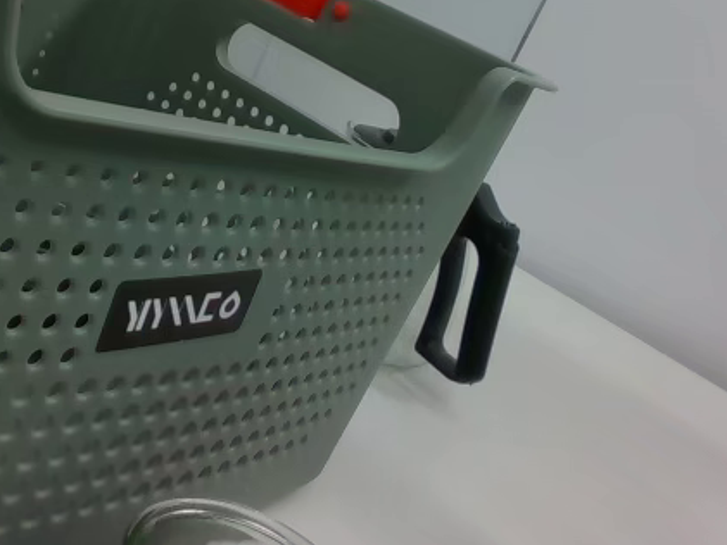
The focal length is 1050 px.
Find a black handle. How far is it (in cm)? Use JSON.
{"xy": [484, 225], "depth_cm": 56.4}
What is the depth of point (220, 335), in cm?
31.4
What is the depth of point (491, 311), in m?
0.566
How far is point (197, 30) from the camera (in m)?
0.531
